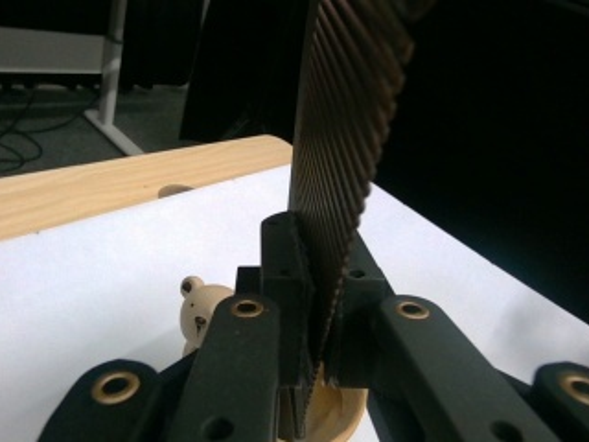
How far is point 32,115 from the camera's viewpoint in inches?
62.15

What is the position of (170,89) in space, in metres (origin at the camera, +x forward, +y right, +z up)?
(2.303, -0.732, 0.774)

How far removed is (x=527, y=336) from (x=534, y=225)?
895mm

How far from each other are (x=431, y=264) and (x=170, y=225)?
271mm

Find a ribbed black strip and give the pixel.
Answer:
(343, 139)

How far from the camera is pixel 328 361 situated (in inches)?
3.27

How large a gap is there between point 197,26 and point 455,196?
5.524ft

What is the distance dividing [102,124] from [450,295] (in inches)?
66.03

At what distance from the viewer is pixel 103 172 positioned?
0.387 m

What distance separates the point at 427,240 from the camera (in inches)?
18.44

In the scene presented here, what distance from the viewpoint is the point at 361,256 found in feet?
0.296

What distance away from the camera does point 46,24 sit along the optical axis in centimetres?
137.5

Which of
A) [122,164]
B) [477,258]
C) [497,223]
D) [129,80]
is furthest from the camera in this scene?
[129,80]

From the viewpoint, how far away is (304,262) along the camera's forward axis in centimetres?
9.0

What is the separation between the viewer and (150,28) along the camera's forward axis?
1950 mm

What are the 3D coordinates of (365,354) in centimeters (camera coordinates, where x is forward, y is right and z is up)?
(8.3, 1.4, -2.7)

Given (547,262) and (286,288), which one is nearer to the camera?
(286,288)

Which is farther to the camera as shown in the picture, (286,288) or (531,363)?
(531,363)
